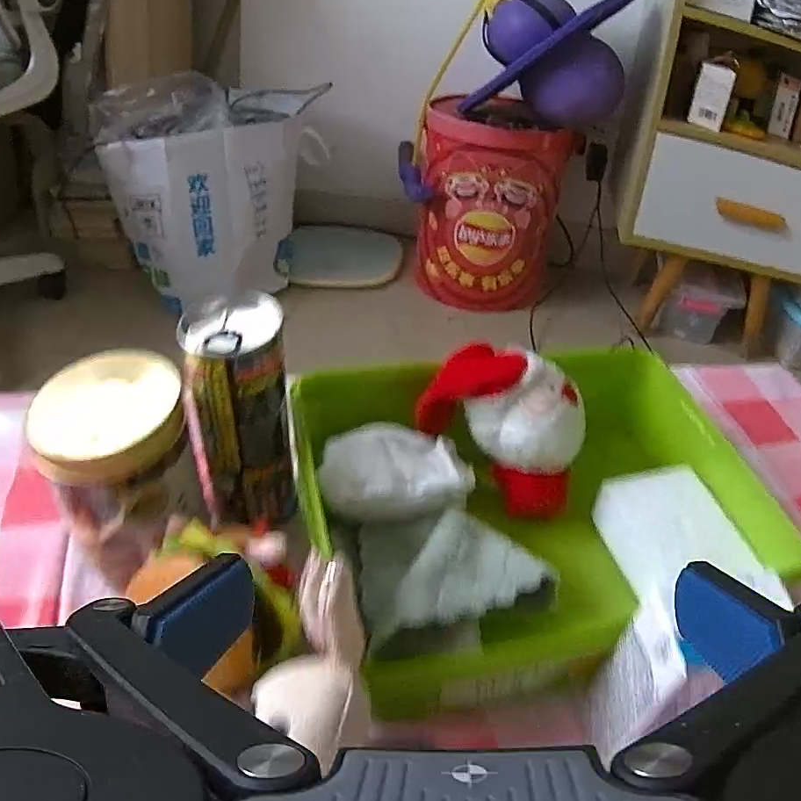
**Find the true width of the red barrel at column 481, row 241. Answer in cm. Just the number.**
21.1

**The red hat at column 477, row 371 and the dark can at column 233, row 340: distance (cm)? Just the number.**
13.8

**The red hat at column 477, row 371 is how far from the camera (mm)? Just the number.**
370

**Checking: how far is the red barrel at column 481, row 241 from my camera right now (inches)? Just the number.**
43.3

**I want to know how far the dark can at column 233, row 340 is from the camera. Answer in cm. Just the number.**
29.8

